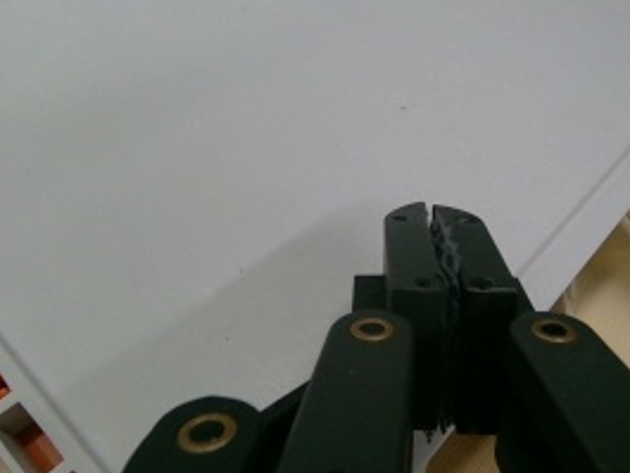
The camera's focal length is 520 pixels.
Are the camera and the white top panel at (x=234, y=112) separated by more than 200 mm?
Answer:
No
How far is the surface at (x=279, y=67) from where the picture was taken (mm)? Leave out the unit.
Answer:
137
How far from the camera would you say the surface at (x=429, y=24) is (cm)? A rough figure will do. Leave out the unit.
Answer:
15
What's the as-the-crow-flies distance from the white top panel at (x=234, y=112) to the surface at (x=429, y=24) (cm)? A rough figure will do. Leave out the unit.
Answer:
7
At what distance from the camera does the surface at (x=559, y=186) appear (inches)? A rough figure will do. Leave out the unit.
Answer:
5
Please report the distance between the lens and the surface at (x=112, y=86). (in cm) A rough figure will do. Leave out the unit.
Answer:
13
